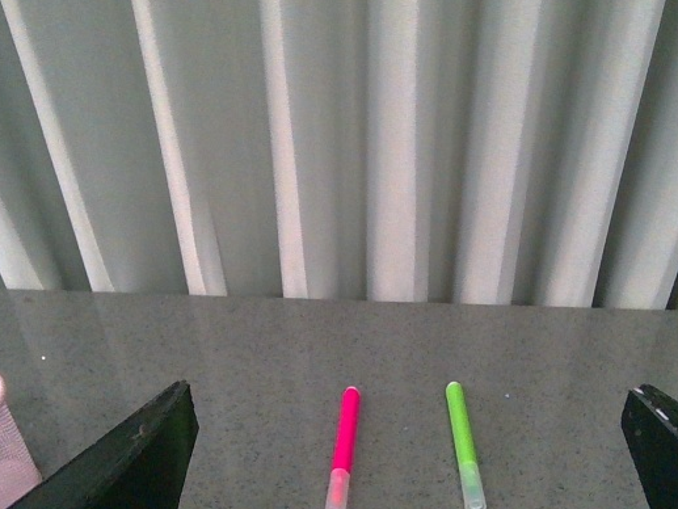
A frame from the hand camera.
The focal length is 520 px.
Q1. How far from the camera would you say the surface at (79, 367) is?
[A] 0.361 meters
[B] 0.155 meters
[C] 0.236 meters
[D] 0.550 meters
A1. [D]

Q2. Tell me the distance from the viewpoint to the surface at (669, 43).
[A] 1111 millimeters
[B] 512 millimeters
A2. [B]

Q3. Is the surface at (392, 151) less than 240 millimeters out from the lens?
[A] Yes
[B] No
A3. [B]

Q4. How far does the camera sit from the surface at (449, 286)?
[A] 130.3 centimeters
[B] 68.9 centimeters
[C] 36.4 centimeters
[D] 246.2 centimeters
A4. [B]

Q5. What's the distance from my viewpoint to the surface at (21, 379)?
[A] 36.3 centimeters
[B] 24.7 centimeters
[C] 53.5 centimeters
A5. [C]

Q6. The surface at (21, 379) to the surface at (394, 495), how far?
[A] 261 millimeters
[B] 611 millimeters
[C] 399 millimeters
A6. [C]

